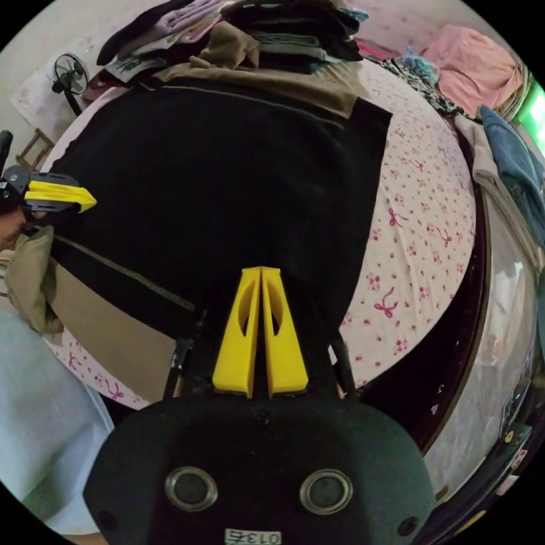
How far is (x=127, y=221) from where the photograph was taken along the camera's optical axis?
19.1 centimetres

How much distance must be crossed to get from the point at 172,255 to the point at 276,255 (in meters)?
0.110

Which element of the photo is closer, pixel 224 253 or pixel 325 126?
pixel 224 253

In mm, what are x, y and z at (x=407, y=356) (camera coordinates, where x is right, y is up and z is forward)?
(153, -93, 171)

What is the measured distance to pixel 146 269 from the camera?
0.178 m

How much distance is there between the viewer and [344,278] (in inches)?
7.28

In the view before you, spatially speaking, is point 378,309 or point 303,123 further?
point 303,123

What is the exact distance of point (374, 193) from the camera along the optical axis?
20.9 cm

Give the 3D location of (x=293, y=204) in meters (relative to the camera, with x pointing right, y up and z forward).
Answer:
(0.023, 0.072, 0.194)

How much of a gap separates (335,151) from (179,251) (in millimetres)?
228

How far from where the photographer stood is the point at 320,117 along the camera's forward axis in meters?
0.232

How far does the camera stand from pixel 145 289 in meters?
0.174

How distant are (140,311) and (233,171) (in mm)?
194

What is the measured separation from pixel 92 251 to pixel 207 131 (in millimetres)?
242

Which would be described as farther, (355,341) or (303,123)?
(303,123)

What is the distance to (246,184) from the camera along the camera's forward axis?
201 mm

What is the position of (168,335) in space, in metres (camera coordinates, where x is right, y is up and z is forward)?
(-0.104, -0.064, 0.166)

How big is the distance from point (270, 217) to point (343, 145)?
0.513 ft

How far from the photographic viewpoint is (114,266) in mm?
178

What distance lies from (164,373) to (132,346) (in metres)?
0.048

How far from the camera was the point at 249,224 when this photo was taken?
7.45 inches
